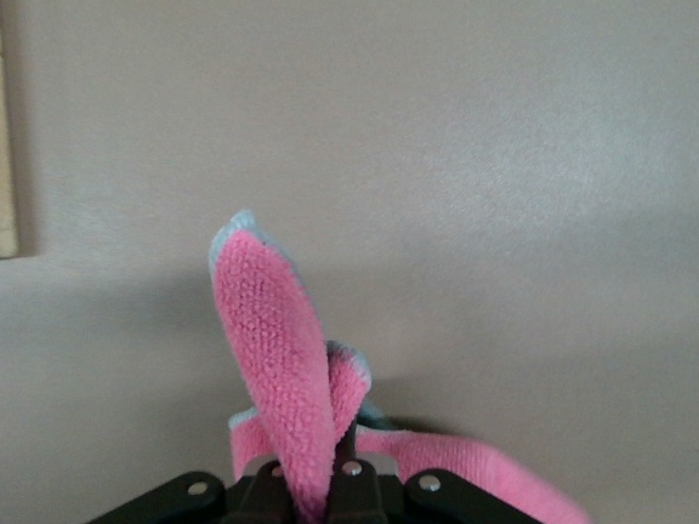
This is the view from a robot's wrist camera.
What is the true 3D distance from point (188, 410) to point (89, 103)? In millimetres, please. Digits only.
159
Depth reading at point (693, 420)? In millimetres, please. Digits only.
225
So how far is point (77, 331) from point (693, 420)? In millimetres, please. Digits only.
307
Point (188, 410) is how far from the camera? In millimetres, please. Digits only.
234
